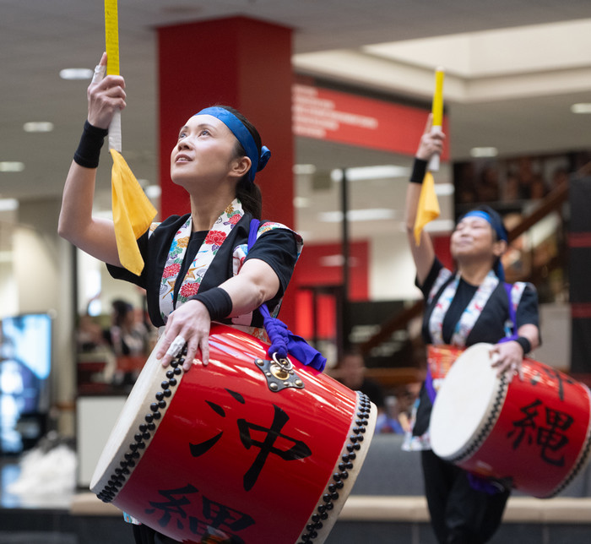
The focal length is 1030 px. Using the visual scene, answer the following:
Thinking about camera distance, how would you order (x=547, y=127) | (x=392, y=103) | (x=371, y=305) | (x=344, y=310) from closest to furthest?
1. (x=392, y=103)
2. (x=547, y=127)
3. (x=344, y=310)
4. (x=371, y=305)

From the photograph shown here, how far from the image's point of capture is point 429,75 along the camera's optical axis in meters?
8.36

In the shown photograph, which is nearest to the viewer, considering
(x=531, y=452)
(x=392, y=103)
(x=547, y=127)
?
(x=531, y=452)

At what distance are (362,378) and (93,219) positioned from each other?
554 centimetres

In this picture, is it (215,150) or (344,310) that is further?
(344,310)

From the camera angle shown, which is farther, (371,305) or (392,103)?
(371,305)

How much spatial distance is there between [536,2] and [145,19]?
2192 millimetres

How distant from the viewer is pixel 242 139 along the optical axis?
2227 millimetres

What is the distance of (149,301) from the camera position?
2193mm

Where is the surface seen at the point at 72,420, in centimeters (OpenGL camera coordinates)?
(-290, -192, -1341)

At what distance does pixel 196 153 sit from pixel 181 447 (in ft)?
2.08

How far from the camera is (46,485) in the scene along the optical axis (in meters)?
7.36

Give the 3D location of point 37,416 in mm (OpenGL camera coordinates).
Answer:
(-3065, -1721, -12281)

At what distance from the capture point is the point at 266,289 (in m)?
2.01

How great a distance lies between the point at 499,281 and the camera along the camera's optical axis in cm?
400

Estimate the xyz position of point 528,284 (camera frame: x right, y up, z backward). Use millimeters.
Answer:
(907, -48, -4016)

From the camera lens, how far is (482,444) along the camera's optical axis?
3.40m

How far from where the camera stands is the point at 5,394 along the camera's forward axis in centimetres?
1235

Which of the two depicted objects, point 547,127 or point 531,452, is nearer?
point 531,452

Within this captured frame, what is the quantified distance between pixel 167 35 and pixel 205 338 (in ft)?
14.6

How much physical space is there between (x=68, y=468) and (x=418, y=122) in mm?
3812

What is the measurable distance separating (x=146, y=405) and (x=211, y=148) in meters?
0.60

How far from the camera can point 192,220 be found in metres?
2.23
